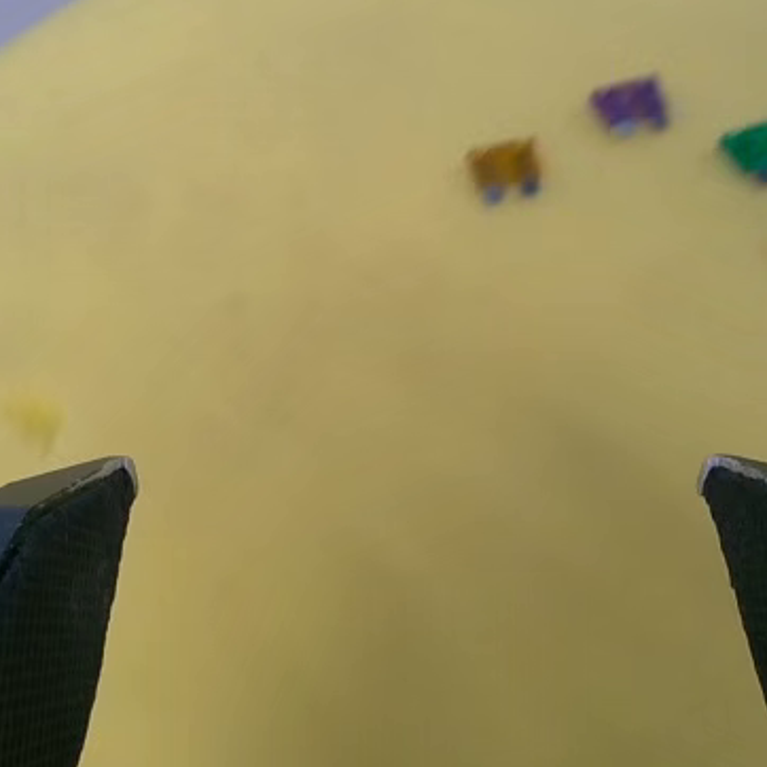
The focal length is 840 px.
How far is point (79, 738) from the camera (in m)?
0.081
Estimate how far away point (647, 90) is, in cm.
22.8
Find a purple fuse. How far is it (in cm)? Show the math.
Pixel: (632, 102)
Endpoints: (598, 113), (665, 100)
Size in pixels = √((665 - 598)² + (113 - 100)²) = 68 px
Actual size ≈ 1.8 cm
Depth = focal length · actual size / size in pixels = 840 · 1.8 / 68 = 22.2 cm
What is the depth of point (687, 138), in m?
0.217
